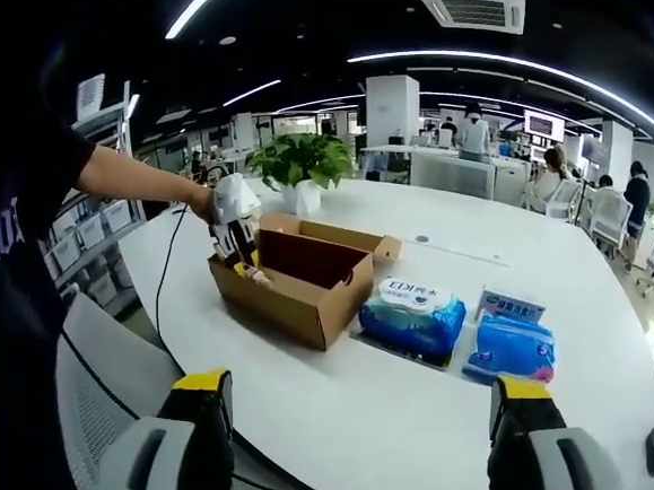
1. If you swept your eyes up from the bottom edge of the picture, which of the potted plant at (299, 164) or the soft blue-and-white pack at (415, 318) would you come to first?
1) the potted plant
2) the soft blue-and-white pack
2) the soft blue-and-white pack
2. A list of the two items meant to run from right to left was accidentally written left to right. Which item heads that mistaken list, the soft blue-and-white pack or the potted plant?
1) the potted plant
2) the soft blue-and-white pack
1) the potted plant
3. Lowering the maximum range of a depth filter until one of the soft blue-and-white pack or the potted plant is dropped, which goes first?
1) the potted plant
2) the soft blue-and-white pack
1) the potted plant
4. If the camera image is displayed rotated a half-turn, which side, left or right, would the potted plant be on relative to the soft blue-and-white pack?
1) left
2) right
2) right
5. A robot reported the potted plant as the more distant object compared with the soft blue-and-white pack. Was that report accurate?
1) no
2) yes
2) yes
